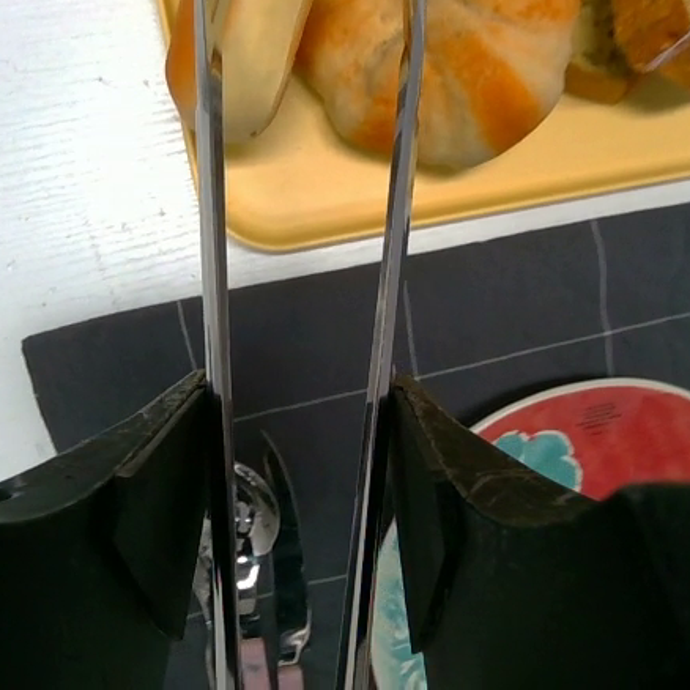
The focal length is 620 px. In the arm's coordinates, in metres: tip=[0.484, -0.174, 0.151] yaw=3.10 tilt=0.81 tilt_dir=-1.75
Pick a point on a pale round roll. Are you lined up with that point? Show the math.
Pale round roll: at (265, 29)
Spot straight below the gripper: (274, 330)
Error right in the image ≈ -0.005 m
Error up in the image ≈ 0.103 m
Image right, in the arm's axes = (cos(yaw), sin(yaw)) = (cos(3.10), sin(3.10)) = (-0.999, 0.042)
Image up, in the arm's axes = (-sin(yaw), cos(yaw)) = (-0.042, -0.999)
Move = error right · image right + error up · image up = -0.005 · (-0.999, 0.042) + 0.103 · (-0.042, -0.999) = (0.001, -0.103) m
New position = tip + move = (0.484, -0.174) + (0.001, -0.103) = (0.485, -0.277) m
Distance to move = √(0.001² + (-0.103)²) = 0.103 m
Lined up (within 0.02 m)? 0.103 ≥ 0.02, so no
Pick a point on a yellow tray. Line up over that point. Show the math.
Yellow tray: at (352, 210)
Spot straight below the gripper: (274, 330)
Error right in the image ≈ 0.035 m
Error up in the image ≈ 0.053 m
Image right, in the arm's axes = (cos(yaw), sin(yaw)) = (cos(3.10), sin(3.10)) = (-0.999, 0.042)
Image up, in the arm's axes = (-sin(yaw), cos(yaw)) = (-0.042, -0.999)
Move = error right · image right + error up · image up = 0.035 · (-0.999, 0.042) + 0.053 · (-0.042, -0.999) = (-0.037, -0.051) m
New position = tip + move = (0.484, -0.174) + (-0.037, -0.051) = (0.447, -0.225) m
Distance to move = √((-0.037)² + (-0.051)²) = 0.063 m
Lined up before the move (within 0.02 m)? 0.063 ≥ 0.02, so no
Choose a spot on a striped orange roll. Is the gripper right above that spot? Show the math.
Striped orange roll: at (493, 44)
Spot straight below the gripper: (274, 330)
Error right in the image ≈ 0.073 m
Error up in the image ≈ 0.104 m
Image right, in the arm's axes = (cos(yaw), sin(yaw)) = (cos(3.10), sin(3.10)) = (-0.999, 0.042)
Image up, in the arm's axes = (-sin(yaw), cos(yaw)) = (-0.042, -0.999)
Move = error right · image right + error up · image up = 0.073 · (-0.999, 0.042) + 0.104 · (-0.042, -0.999) = (-0.077, -0.101) m
New position = tip + move = (0.484, -0.174) + (-0.077, -0.101) = (0.407, -0.275) m
Distance to move = √((-0.077)² + (-0.101)²) = 0.127 m
Lined up (within 0.02 m)? 0.127 ≥ 0.02, so no
